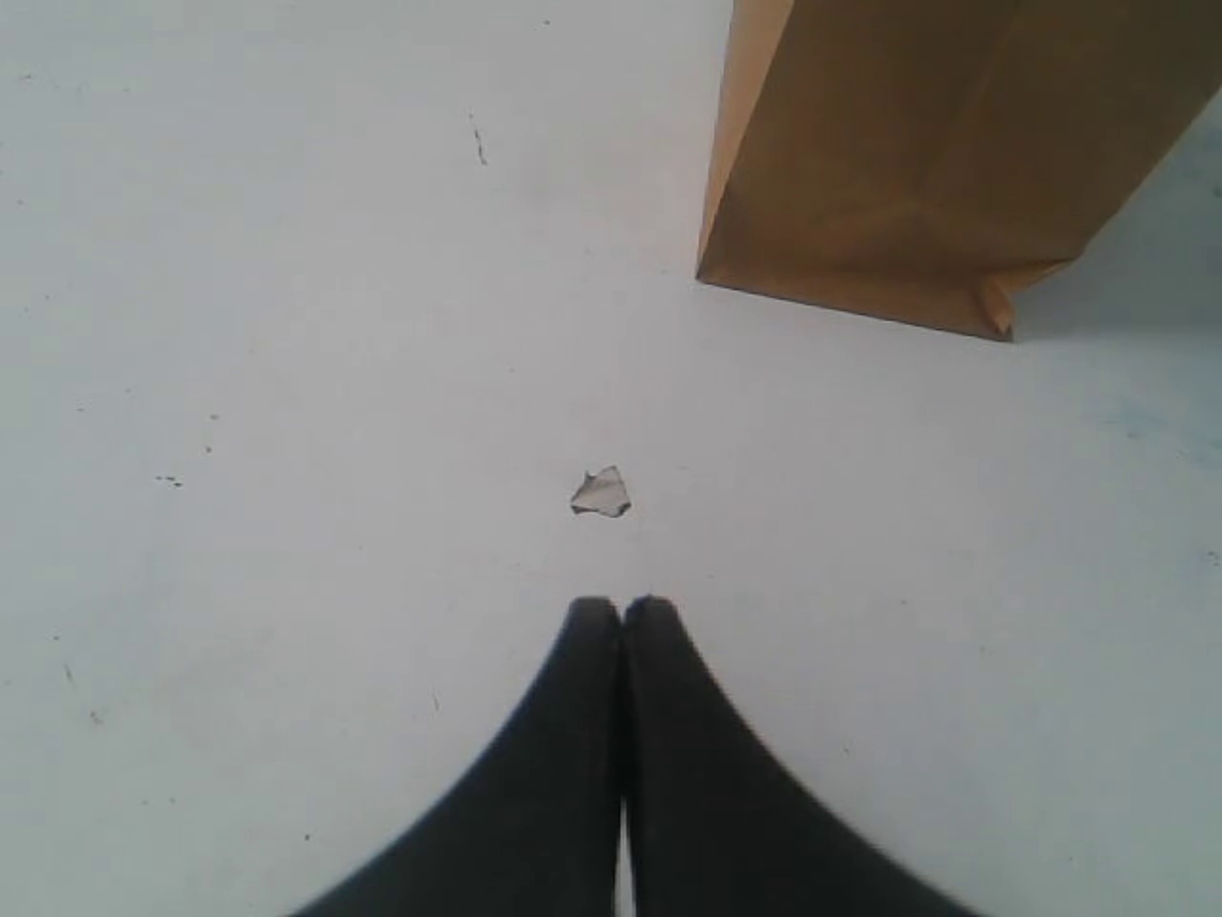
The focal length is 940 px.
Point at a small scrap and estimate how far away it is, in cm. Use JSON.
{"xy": [602, 490], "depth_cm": 33.6}
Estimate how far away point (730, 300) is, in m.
0.416
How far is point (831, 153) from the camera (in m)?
0.362
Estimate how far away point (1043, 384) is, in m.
0.409
